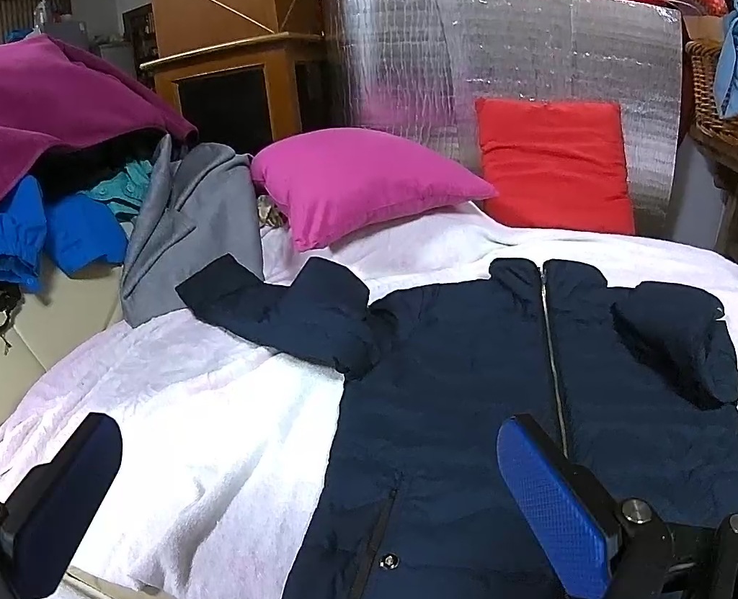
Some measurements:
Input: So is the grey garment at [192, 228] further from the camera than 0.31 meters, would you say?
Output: Yes
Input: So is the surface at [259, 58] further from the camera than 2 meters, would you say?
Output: No
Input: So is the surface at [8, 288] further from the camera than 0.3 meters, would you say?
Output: Yes
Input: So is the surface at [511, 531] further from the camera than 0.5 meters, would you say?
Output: No
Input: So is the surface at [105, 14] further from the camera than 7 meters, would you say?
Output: No
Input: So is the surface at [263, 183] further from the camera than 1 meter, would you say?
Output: No
